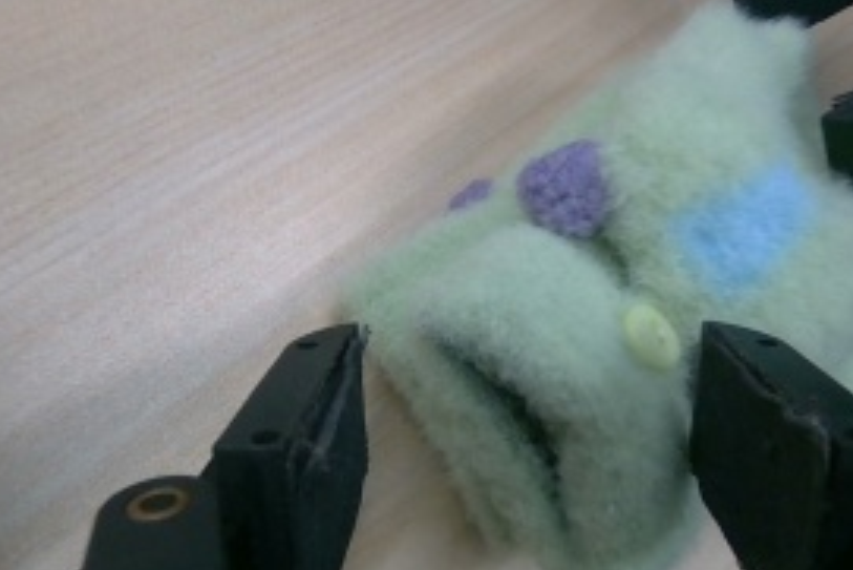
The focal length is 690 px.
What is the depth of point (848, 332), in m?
0.107
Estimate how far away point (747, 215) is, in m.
0.116
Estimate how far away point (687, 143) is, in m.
0.114
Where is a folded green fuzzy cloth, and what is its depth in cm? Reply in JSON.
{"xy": [631, 307], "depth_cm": 11.3}
